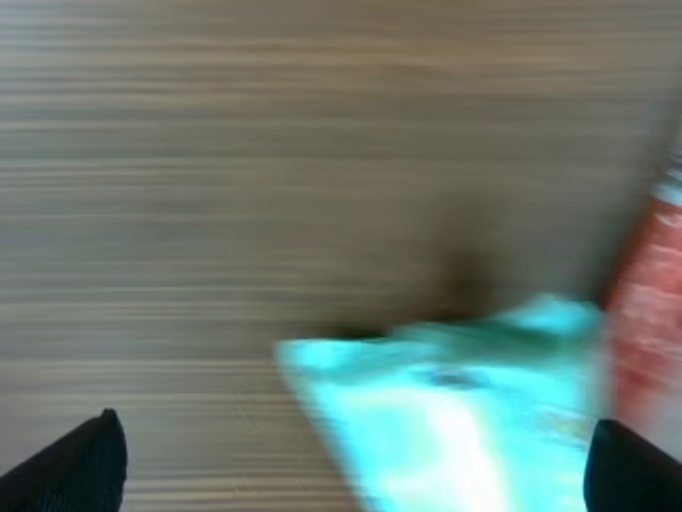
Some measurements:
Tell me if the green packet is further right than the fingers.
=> yep
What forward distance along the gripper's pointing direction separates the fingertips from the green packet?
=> 0.063 metres
